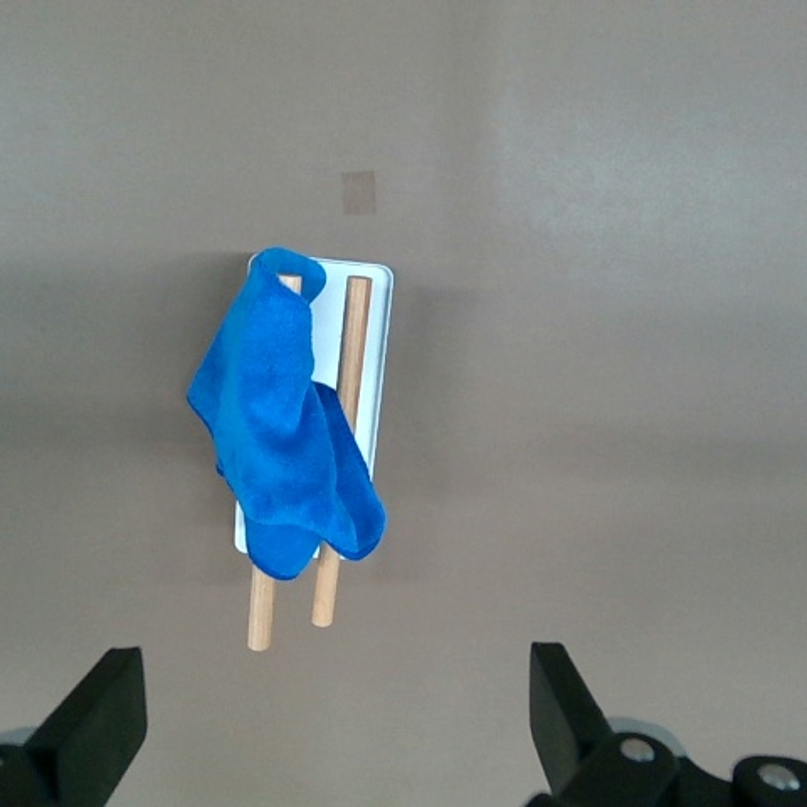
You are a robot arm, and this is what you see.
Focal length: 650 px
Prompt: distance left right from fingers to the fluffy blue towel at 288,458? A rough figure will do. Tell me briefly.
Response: Roughly 0.04 m left.

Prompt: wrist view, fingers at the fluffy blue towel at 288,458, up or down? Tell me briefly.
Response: Up, in its own frame.

